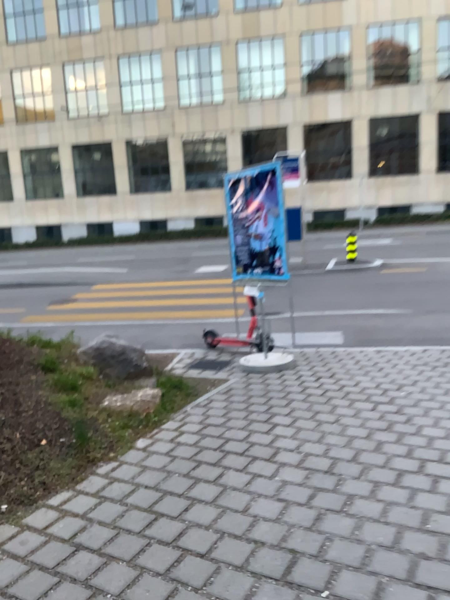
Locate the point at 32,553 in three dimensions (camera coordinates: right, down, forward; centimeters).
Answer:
(-93, 127, 246)

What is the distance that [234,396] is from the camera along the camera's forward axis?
461 cm

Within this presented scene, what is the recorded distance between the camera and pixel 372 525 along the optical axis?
2523 millimetres

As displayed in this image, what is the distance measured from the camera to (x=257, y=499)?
2.82 meters

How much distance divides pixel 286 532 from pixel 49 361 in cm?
281

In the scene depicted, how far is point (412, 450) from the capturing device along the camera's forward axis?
3.32 metres

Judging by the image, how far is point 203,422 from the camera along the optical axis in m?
3.97

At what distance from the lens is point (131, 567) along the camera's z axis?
232 centimetres

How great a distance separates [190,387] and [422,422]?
2.14 meters

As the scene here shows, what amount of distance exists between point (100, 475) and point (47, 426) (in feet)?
2.18

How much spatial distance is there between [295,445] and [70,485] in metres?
1.49

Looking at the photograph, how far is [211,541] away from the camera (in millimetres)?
2477

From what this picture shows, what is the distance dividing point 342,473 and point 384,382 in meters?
1.92

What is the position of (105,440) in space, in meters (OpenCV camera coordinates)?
(-0.83, 1.03, 3.52)

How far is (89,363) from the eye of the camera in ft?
15.4

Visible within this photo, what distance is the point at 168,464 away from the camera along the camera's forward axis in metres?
3.28

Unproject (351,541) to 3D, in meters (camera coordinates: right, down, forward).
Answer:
(0.61, 1.19, 2.41)
